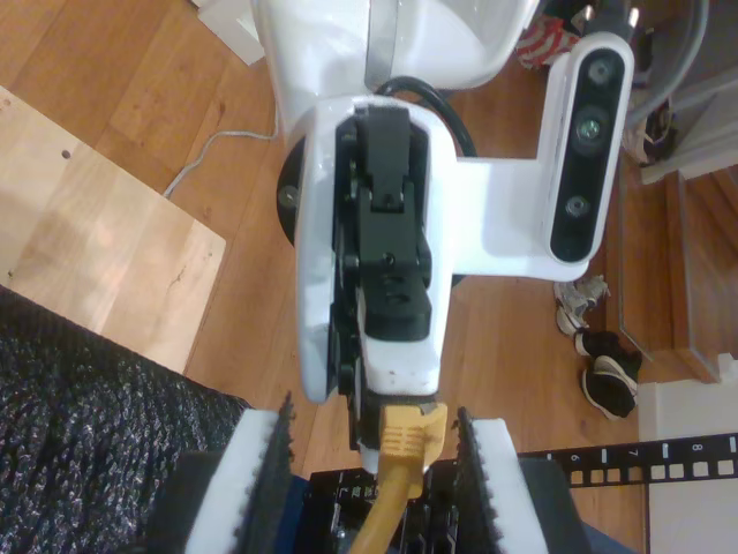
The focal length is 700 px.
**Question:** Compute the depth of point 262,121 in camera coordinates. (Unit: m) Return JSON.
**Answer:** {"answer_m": 1.87}

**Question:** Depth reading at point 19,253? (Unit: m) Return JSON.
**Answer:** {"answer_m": 0.57}

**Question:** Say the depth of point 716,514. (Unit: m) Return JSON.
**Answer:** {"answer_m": 2.97}

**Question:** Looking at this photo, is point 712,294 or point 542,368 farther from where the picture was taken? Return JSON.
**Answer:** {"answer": "point 712,294"}

